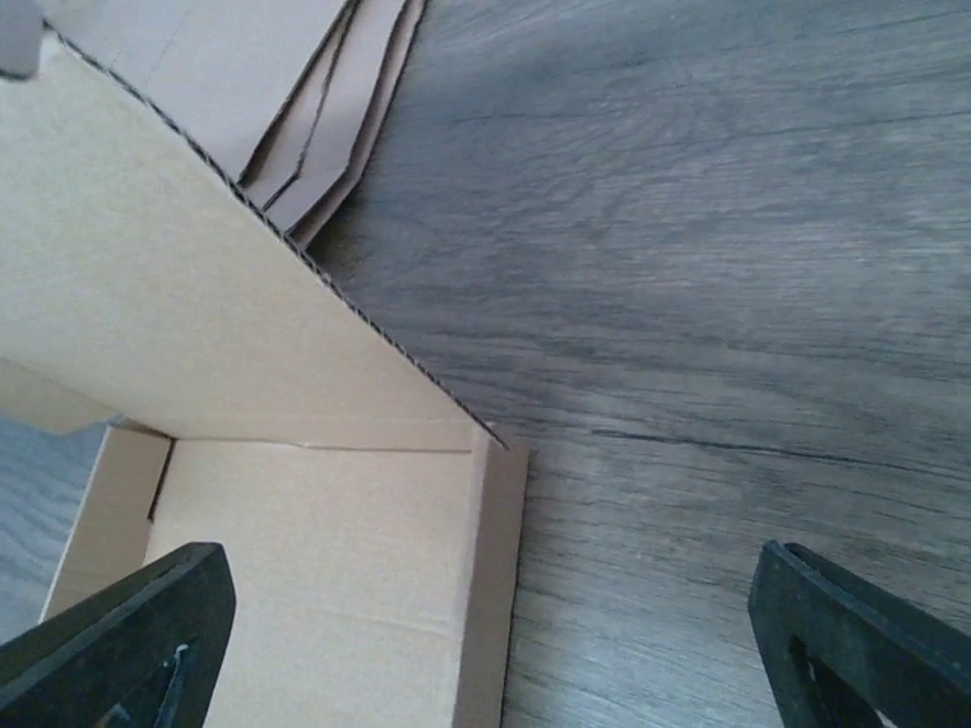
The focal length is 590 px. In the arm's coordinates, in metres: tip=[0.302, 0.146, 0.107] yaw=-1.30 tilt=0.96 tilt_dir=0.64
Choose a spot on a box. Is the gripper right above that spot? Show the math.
Box: pixel (281, 436)
Spot straight below the gripper: (639, 606)
Error right in the picture ≈ -0.141 m
Error up in the picture ≈ 0.068 m
Picture right, in the arm's axes = (cos(yaw), sin(yaw)) = (cos(-1.30), sin(-1.30)) = (0.267, -0.964)
Picture up, in the arm's axes = (-sin(yaw), cos(yaw)) = (0.964, 0.267)
Move = error right · picture right + error up · picture up = -0.141 · (0.267, -0.964) + 0.068 · (0.964, 0.267) = (0.028, 0.154) m
Target = tip + move = (0.302, 0.146) + (0.028, 0.154) = (0.330, 0.300) m
Length of the move = √(0.028² + 0.154²) = 0.157 m
Lined up (within 0.02 m)? 0.157 ≥ 0.02, so no
